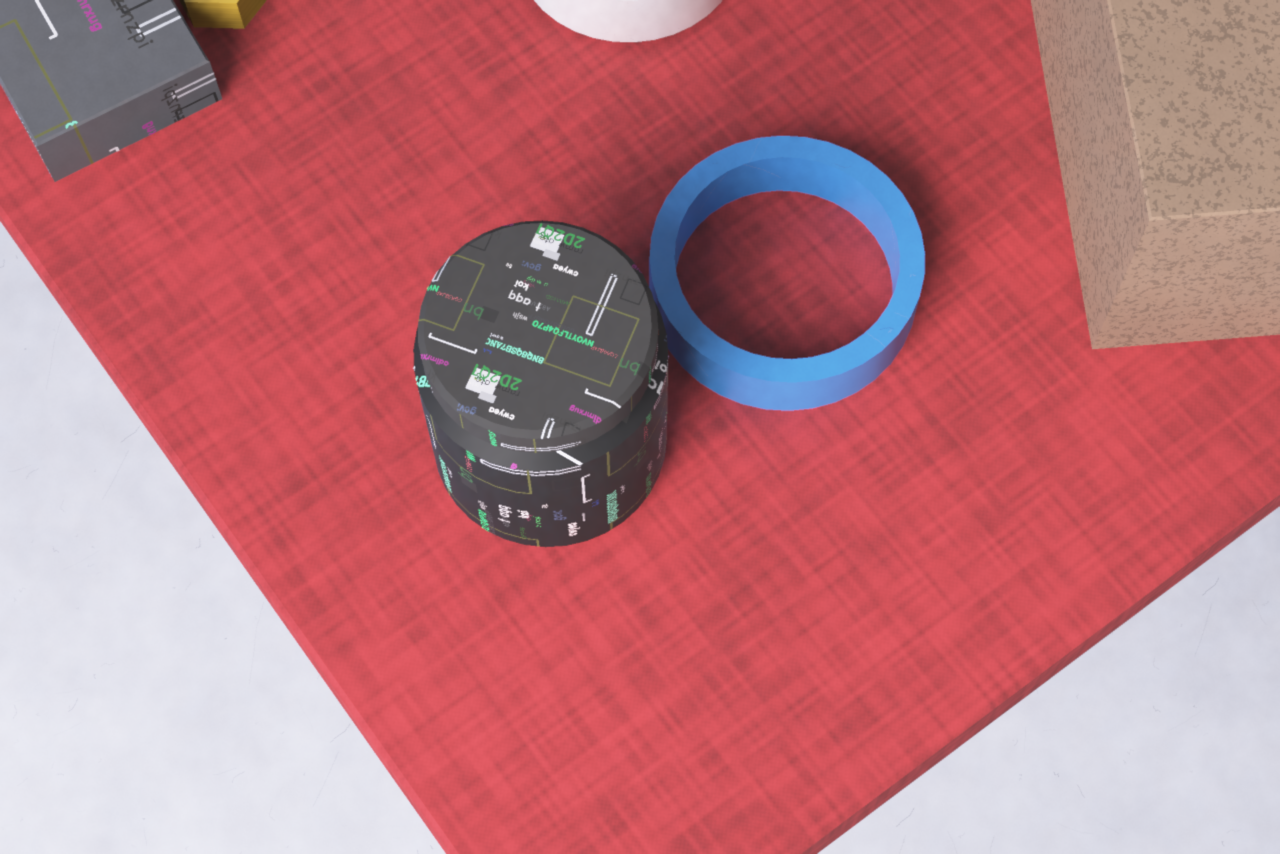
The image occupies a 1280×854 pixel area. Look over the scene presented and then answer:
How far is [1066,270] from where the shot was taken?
779 millimetres

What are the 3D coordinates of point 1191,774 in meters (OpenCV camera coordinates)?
(0.391, 0.246, 1.586)

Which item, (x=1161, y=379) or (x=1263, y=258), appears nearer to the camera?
(x=1263, y=258)

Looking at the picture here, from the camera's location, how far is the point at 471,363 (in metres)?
0.66

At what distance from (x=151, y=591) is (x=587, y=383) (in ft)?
3.44

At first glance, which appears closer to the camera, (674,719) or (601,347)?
(601,347)

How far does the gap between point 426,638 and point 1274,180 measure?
0.30m

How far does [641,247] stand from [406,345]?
8.9 centimetres

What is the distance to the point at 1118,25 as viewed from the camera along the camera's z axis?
704 millimetres

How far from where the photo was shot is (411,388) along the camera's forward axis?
76.3 cm

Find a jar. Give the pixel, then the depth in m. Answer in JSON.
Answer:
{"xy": [543, 382], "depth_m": 0.659}

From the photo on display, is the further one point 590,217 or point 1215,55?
point 590,217

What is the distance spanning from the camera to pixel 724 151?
0.77m

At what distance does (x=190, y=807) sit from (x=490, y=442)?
0.99 m

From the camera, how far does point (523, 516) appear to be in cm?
70.9

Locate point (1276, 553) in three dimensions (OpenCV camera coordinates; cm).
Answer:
(46.9, 9.3, 164.8)

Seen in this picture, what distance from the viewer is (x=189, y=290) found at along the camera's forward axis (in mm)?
777

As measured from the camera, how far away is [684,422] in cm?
75.7
